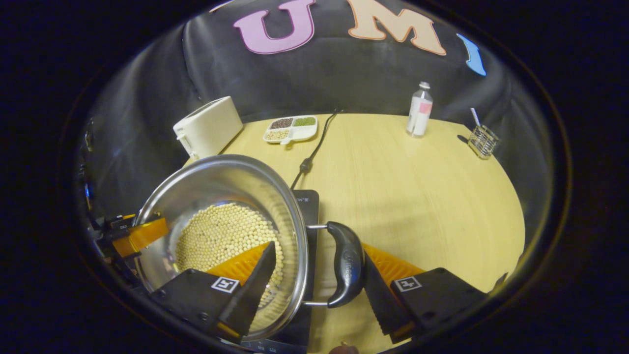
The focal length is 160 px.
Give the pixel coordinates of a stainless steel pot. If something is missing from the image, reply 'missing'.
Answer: 221,177
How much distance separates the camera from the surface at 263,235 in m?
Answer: 0.180 m
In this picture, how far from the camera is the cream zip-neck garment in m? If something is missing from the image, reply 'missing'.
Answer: missing
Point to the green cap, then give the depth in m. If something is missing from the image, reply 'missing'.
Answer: missing
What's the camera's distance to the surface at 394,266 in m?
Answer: 0.091 m
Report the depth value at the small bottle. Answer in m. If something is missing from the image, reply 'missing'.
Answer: 0.314 m
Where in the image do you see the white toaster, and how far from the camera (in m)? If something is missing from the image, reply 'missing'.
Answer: 209,125, 0.327 m
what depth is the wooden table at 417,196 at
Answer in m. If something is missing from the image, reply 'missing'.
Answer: 0.254 m
